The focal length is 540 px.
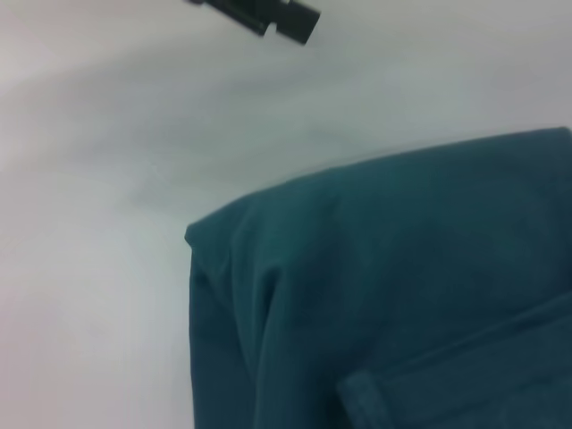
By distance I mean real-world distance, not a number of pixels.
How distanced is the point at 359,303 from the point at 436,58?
0.23 meters

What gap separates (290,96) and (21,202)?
192mm

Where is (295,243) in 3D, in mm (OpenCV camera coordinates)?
(2, 12, 243)

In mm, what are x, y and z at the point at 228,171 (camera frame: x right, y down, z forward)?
(-41, -30, 352)

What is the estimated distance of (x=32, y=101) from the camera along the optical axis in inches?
15.99

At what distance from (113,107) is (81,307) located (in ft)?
0.51

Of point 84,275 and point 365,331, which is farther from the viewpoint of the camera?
point 84,275

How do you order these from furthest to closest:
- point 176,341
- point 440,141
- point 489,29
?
point 489,29 → point 440,141 → point 176,341

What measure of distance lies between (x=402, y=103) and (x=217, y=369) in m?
0.21

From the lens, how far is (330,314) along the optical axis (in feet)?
0.76

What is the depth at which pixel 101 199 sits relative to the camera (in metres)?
0.35

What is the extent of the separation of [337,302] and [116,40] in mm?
310

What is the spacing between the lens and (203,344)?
0.884 ft

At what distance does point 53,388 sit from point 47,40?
0.29 m

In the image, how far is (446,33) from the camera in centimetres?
39.9

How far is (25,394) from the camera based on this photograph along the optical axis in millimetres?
285

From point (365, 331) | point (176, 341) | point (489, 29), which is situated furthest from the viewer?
point (489, 29)

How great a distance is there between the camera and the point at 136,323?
0.30m

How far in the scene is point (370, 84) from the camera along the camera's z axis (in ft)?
1.24

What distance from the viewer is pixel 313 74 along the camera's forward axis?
39.0 centimetres

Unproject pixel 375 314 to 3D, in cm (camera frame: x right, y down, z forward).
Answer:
(3.6, 4.2, 23.3)

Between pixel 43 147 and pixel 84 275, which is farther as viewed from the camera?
pixel 43 147
